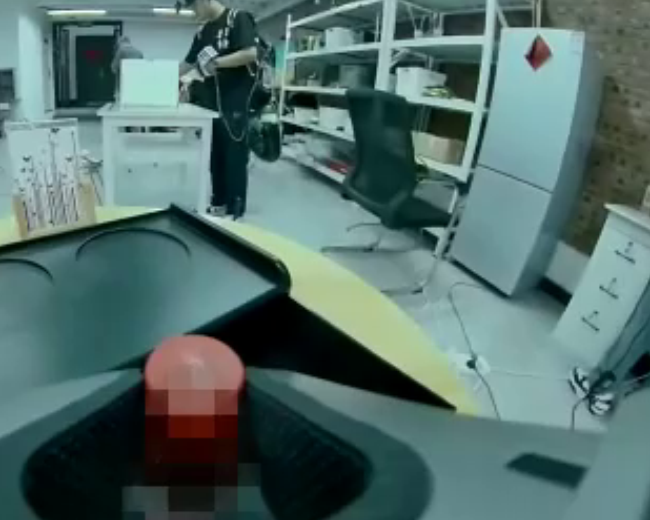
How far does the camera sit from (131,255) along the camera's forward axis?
0.19 meters

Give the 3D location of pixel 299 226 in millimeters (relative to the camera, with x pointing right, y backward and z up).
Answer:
(-179, -2399, 248)

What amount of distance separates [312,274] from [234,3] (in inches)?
237.75

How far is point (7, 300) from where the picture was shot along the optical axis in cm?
11.6

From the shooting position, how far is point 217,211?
2.14m

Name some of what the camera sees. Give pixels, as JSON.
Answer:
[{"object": "small bottle", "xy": [192, 394]}]

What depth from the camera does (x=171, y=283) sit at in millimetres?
178

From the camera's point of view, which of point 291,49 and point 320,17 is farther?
point 291,49

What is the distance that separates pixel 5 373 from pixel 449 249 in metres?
2.51

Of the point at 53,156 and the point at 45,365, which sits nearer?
the point at 45,365

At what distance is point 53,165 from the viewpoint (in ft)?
0.87

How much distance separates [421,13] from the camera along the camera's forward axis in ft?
8.57

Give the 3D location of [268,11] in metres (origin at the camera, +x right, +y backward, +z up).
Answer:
(-0.635, -4.468, 4.185)

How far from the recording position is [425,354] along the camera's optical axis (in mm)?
295

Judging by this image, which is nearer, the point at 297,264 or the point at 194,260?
the point at 194,260

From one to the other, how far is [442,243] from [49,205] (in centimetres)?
182.6

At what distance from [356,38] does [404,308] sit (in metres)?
2.62

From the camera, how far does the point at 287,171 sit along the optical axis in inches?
150.51
